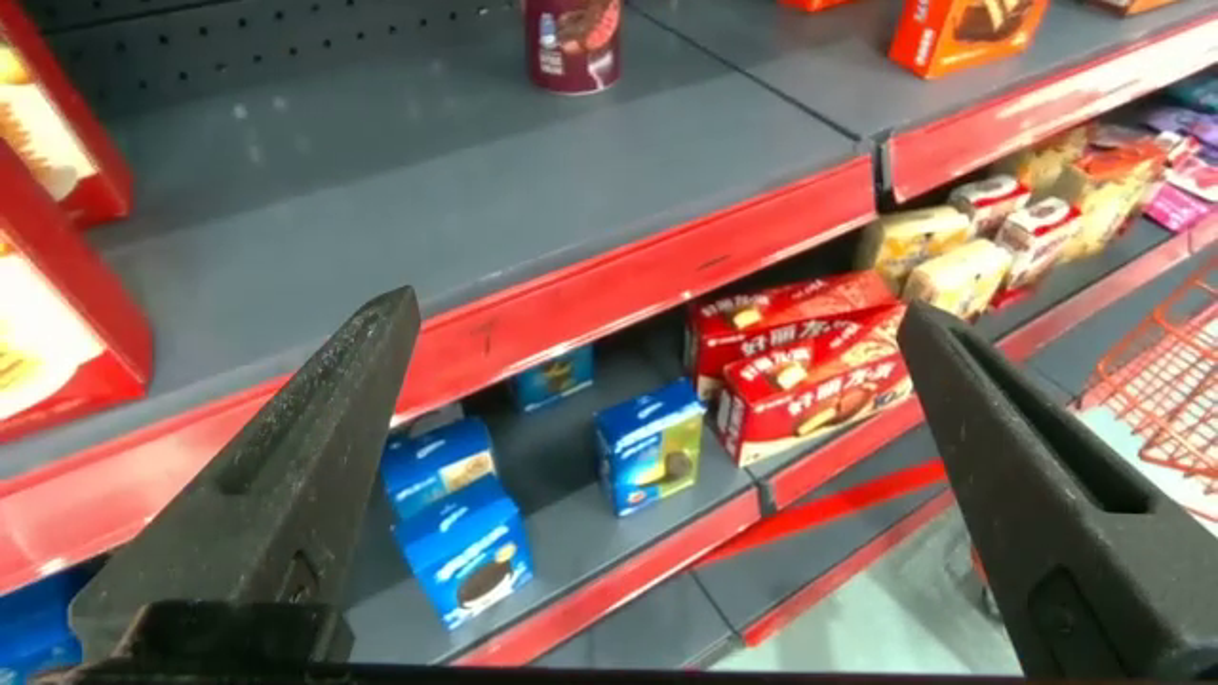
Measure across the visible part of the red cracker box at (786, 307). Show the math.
Physical size ≈ 22.1 cm
Edge pixels: (686, 360), (853, 272)
Apparent size = √((853 − 686)² + (360 − 272)²) = 189 px
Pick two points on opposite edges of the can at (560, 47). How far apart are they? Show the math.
Physical size ≈ 6.0 cm
Edge pixels: (526, 47), (617, 47)
Apparent size = 617 − 526 = 91 px
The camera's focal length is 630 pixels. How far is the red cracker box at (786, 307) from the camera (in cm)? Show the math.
Depth = focal length × physical size / apparent size = 630 × 22.1 / 189 = 73.7 cm
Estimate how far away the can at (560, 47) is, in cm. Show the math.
Depth = focal length × physical size / apparent size = 630 × 6.0 / 91 = 41.5 cm
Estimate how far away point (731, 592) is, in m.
0.960
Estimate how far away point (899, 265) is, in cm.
75.4
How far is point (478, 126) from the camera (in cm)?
40.2
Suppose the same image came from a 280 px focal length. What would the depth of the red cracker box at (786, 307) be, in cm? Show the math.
Depth = focal length × physical size / apparent size = 280 × 22.1 / 189 = 32.7 cm
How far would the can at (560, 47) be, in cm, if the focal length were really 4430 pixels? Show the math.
Depth = focal length × physical size / apparent size = 4430 × 6.0 / 91 = 292.1 cm
